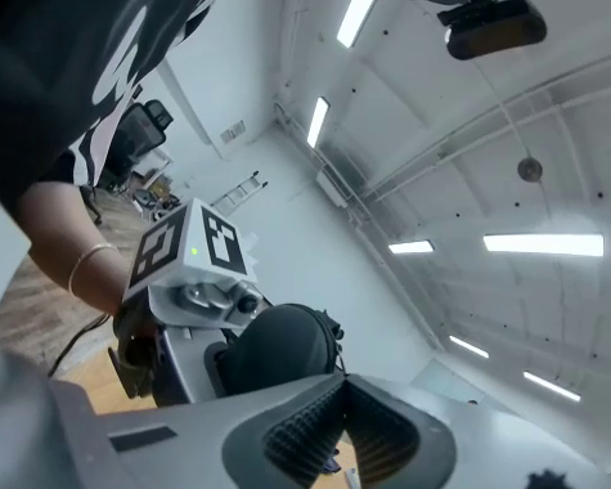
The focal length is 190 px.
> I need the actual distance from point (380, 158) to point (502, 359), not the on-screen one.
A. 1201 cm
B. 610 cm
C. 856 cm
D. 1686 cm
B
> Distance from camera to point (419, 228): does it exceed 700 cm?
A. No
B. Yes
A
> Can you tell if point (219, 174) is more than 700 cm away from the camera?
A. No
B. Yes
A
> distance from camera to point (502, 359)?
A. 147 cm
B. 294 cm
B
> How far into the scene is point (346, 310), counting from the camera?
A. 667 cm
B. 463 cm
B
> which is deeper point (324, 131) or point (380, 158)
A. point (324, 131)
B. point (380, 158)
A
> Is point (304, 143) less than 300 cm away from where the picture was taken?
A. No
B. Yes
A
